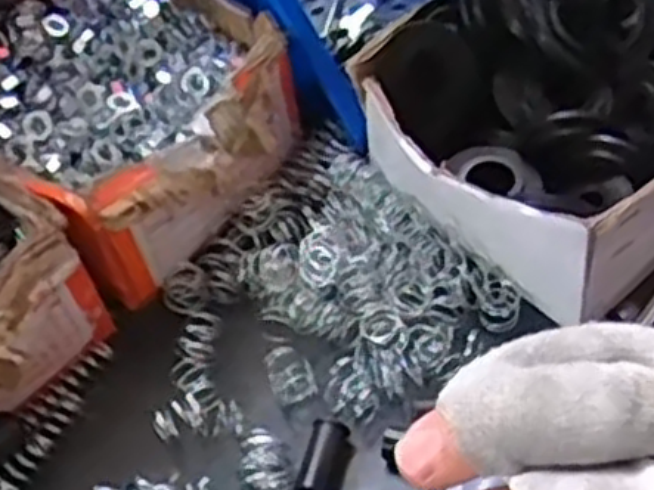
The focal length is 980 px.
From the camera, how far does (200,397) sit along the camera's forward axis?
429mm

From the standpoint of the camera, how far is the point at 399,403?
0.422 m

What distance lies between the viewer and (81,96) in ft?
1.607

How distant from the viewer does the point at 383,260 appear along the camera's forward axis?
444 mm

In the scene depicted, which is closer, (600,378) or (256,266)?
(600,378)

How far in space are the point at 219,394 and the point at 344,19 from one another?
9.34 inches

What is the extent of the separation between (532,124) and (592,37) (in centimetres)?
5.6

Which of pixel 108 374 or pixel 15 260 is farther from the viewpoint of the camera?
pixel 108 374

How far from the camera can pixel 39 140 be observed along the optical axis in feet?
1.552

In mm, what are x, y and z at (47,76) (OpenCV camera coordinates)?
(-134, -81, 496)

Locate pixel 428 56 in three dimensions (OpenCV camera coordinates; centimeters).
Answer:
(4.8, -8.7, 46.2)

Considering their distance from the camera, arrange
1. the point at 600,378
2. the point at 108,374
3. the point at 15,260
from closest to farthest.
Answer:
1. the point at 600,378
2. the point at 15,260
3. the point at 108,374

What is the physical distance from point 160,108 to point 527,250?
199 millimetres

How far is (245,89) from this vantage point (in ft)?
1.500

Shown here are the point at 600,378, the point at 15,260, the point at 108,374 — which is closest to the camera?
the point at 600,378

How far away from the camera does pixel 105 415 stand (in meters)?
0.437

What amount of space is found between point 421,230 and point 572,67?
0.326ft

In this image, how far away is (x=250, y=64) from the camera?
0.461m

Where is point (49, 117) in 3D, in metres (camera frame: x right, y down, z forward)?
(-0.129, -0.059, 0.480)

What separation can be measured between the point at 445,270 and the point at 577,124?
87mm

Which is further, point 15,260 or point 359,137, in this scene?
point 359,137

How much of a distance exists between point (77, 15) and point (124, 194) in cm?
13.6

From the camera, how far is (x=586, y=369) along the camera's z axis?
0.193 m
